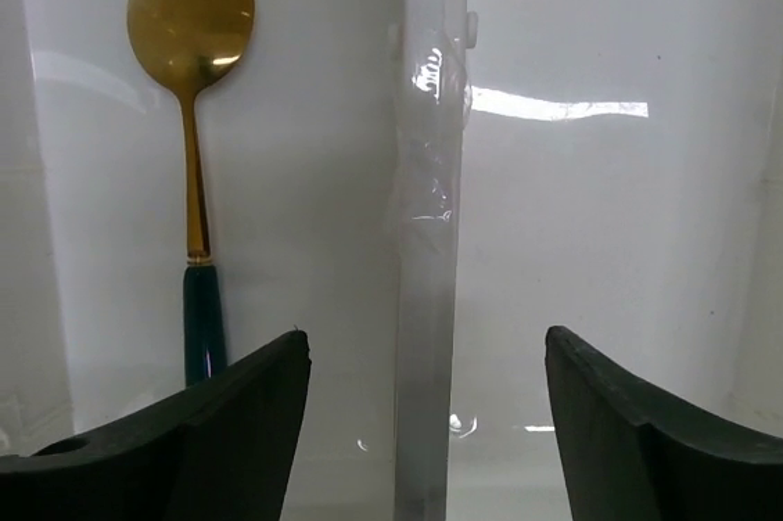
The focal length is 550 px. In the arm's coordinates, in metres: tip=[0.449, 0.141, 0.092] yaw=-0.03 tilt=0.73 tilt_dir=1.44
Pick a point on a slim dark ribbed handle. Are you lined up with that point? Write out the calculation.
Slim dark ribbed handle: at (204, 329)
Going straight down, the gripper lands at: (426, 340)
Error right in the image: about -0.078 m
Error up in the image: about -0.006 m (as if seen from straight overhead; perspective puts the point's pixel above the landing spot)
Image right, in the arm's axes = (cos(yaw), sin(yaw)) = (cos(-0.03), sin(-0.03)) = (1.000, -0.030)
Image up, in the arm's axes = (-sin(yaw), cos(yaw)) = (0.030, 1.000)
Move = error right * image right + error up * image up = -0.078 * (1.000, -0.030) + (-0.006) * (0.030, 1.000) = (-0.078, -0.004) m
Goal = tip + move = (0.449, 0.141) + (-0.078, -0.004) = (0.371, 0.137) m
Distance to move = sqrt((-0.078)^2 + (-0.004)^2) = 0.078 m
Lined up (within 0.02 m)? 0.078 >= 0.02, so no
